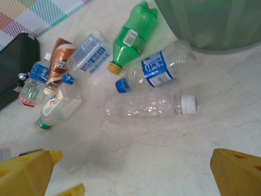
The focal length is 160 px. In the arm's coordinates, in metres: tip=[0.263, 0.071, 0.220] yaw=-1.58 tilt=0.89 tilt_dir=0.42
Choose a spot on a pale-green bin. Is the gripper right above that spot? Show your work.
Pale-green bin: pixel (212, 24)
Spot straight below the gripper: (188, 155)
Offset right in the image ≈ 0.066 m
Offset up in the image ≈ 0.161 m
Image right, in the arm's axes = (cos(yaw), sin(yaw)) = (cos(-1.58), sin(-1.58)) = (-0.009, -1.000)
Image up, in the arm's axes = (-sin(yaw), cos(yaw)) = (1.000, -0.009)
Move = offset right · image right + offset up · image up = 0.066 · (-0.009, -1.000) + 0.161 · (1.000, -0.009) = (0.160, -0.067) m
Target = tip + move = (0.263, 0.071) + (0.160, -0.067) = (0.423, 0.004) m
Distance to move = √(0.160² + (-0.067)²) = 0.173 m
Lined up (within 0.02 m)? 0.173 ≥ 0.02, so no
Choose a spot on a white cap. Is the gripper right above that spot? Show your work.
White cap: pixel (188, 104)
Spot straight below the gripper: (188, 155)
Offset right in the image ≈ 0.017 m
Offset up in the image ≈ 0.073 m
Image right, in the arm's axes = (cos(yaw), sin(yaw)) = (cos(-1.58), sin(-1.58)) = (-0.009, -1.000)
Image up, in the arm's axes = (-sin(yaw), cos(yaw)) = (1.000, -0.009)
Move = offset right · image right + offset up · image up = 0.017 · (-0.009, -1.000) + 0.073 · (1.000, -0.009) = (0.073, -0.018) m
Target = tip + move = (0.263, 0.071) + (0.073, -0.018) = (0.336, 0.053) m
Distance to move = √(0.073² + (-0.018)²) = 0.075 m
Lined up (within 0.02 m)? 0.075 ≥ 0.02, so no
